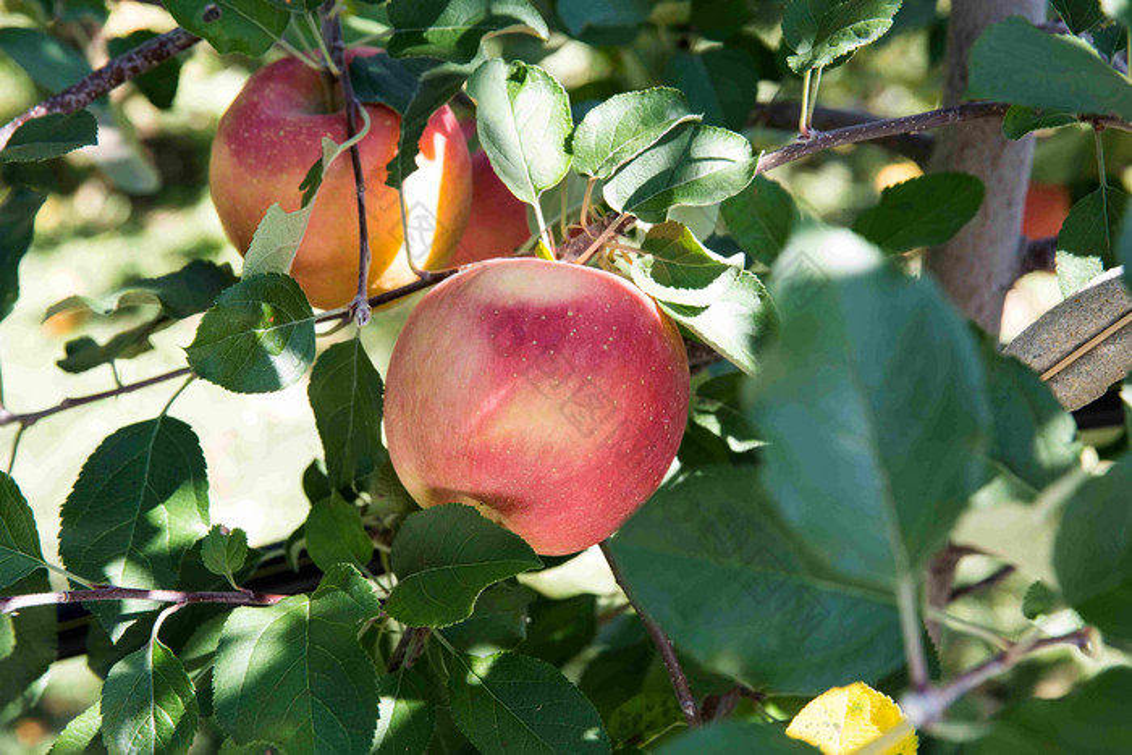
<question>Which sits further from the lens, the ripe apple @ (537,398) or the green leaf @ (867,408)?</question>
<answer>The ripe apple.</answer>
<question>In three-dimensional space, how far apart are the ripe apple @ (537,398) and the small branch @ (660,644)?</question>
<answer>About 9.6 cm.</answer>
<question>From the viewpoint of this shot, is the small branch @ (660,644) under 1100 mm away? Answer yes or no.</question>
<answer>Yes.</answer>
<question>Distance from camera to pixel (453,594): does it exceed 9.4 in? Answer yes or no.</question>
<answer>Yes.</answer>
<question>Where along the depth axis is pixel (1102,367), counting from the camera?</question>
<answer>About 39.8 cm.</answer>
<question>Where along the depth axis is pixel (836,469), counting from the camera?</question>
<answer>About 28.4 cm.</answer>
